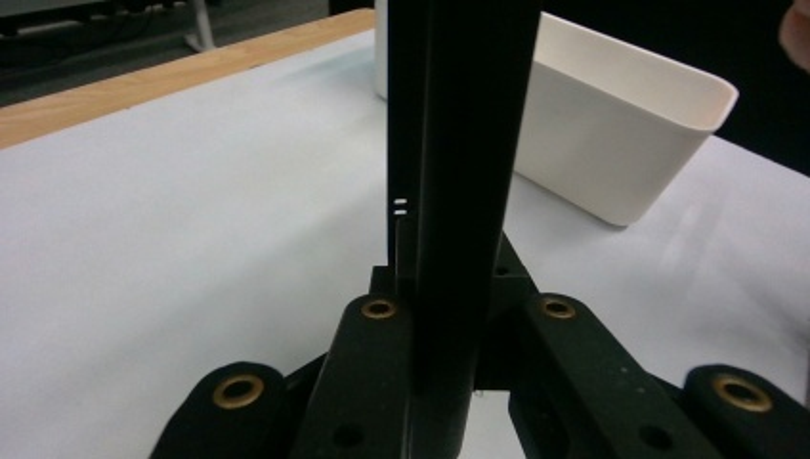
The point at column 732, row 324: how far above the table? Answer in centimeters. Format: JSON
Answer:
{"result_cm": 0}
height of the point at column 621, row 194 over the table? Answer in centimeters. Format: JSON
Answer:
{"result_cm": 3}
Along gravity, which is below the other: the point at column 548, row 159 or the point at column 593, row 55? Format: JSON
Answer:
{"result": "point at column 548, row 159"}
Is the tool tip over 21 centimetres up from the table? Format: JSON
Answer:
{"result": false}
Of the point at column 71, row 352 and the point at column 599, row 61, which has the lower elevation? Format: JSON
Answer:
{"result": "point at column 71, row 352"}
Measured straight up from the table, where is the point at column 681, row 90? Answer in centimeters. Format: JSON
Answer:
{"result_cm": 8}
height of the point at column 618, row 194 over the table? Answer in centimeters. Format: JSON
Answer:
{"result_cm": 3}
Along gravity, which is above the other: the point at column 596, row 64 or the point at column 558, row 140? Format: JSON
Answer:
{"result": "point at column 596, row 64"}
